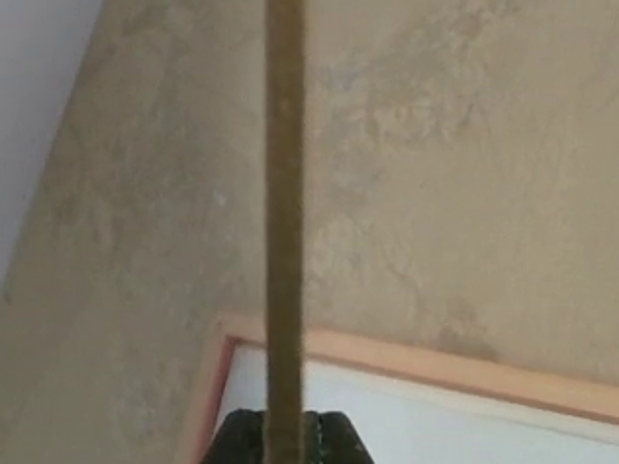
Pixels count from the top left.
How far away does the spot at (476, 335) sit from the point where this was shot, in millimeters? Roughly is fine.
439 millimetres
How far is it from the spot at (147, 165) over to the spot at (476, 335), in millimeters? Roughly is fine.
289 millimetres
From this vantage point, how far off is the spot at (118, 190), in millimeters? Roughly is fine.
596 millimetres
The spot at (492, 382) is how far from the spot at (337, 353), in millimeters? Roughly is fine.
90 millimetres
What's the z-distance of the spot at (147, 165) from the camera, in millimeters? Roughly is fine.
590 millimetres
